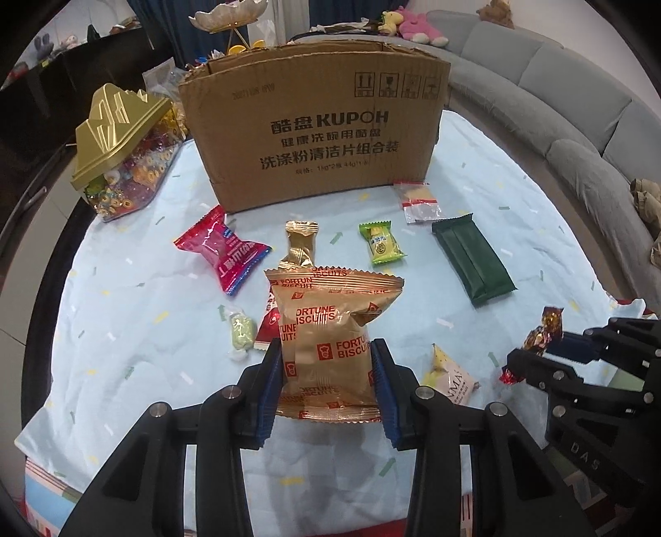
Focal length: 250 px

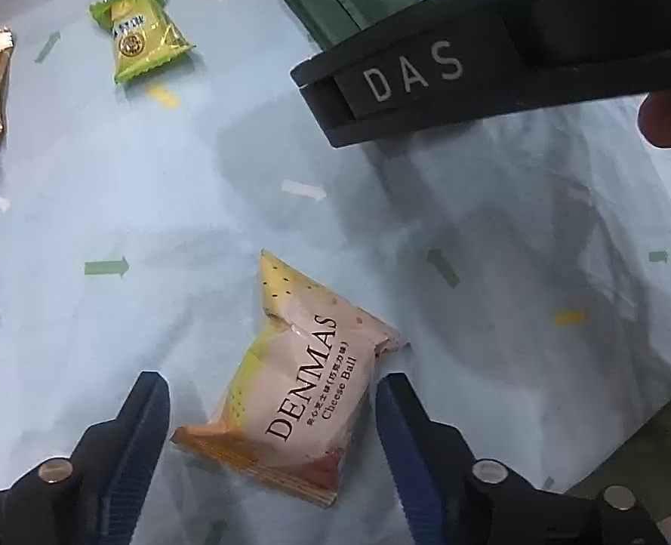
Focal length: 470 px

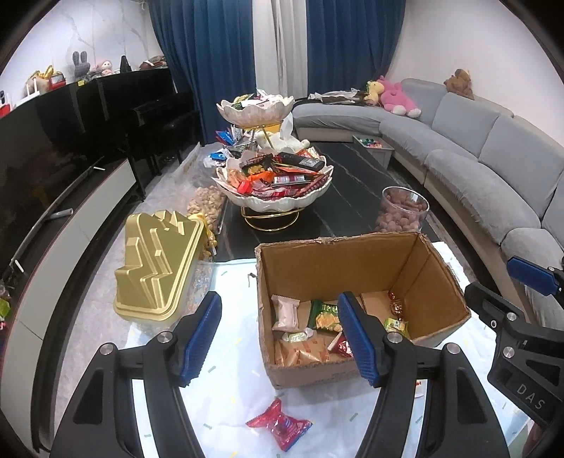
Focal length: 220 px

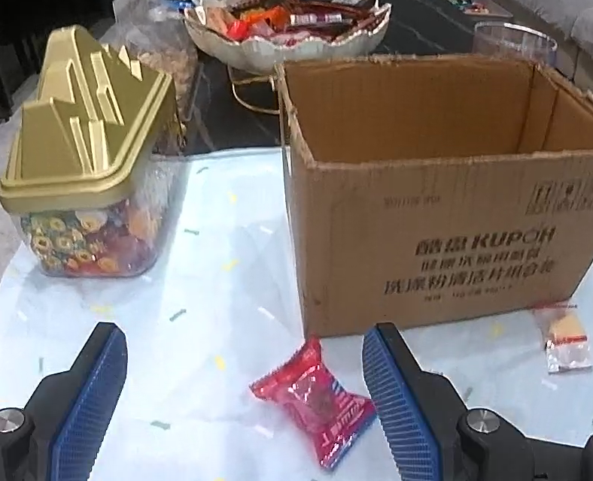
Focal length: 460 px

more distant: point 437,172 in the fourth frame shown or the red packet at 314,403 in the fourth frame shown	red packet at 314,403 in the fourth frame shown
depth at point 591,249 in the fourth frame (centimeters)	29.6
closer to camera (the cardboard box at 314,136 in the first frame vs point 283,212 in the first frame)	cardboard box at 314,136 in the first frame
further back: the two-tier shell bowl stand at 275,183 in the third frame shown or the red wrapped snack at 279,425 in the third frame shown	two-tier shell bowl stand
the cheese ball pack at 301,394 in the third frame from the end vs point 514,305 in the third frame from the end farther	point 514,305 in the third frame from the end
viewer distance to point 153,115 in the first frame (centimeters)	25.1
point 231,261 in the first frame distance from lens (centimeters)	19.9
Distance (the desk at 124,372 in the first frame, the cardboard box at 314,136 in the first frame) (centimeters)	27.3
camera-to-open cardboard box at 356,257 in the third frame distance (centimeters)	28.2
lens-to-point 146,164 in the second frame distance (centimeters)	14.2
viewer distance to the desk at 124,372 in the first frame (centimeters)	16.5
